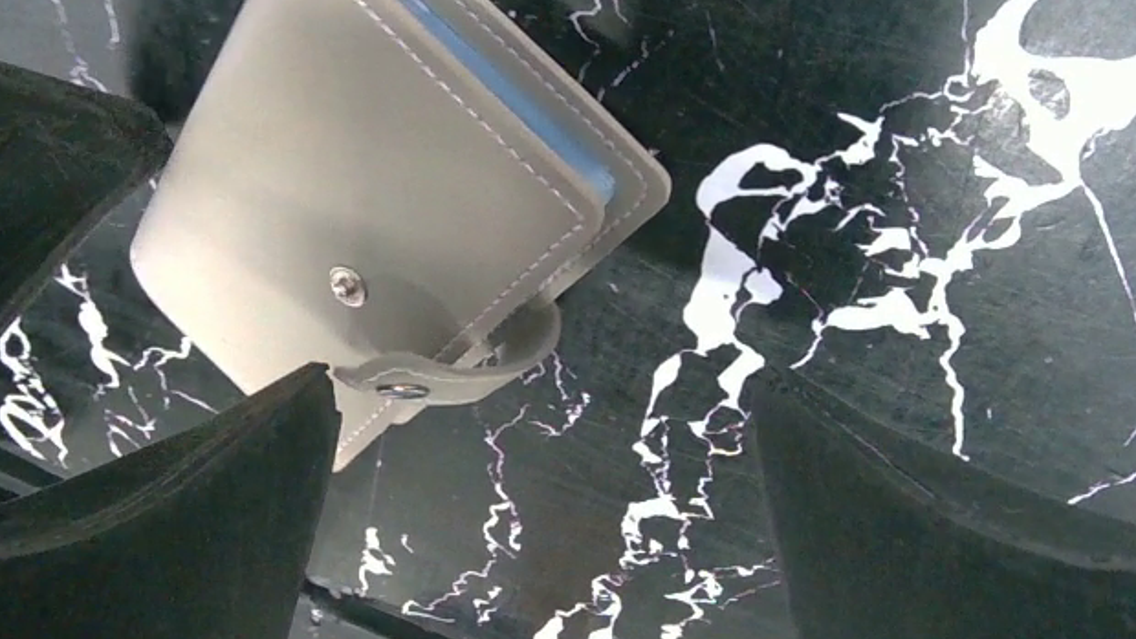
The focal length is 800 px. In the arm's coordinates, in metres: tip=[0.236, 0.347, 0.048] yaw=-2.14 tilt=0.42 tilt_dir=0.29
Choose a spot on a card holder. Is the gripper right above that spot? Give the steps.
Card holder: pixel (405, 180)
Where the gripper would land: (560, 338)
Error right in the picture: about -0.024 m
Error up in the picture: about 0.037 m
Picture right, in the arm's axes = (cos(yaw), sin(yaw)) = (cos(-2.14), sin(-2.14)) = (-0.539, -0.842)
Picture up, in the arm's axes = (-sin(yaw), cos(yaw)) = (0.842, -0.539)
Move = error right * picture right + error up * picture up = -0.024 * (-0.539, -0.842) + 0.037 * (0.842, -0.539) = (0.044, 0.000) m
Target = tip + move = (0.236, 0.347) + (0.044, 0.000) = (0.280, 0.347) m
Length of the move = sqrt(0.044^2 + 0.000^2) = 0.044 m
Lined up (within 0.02 m)? 0.044 >= 0.02, so no
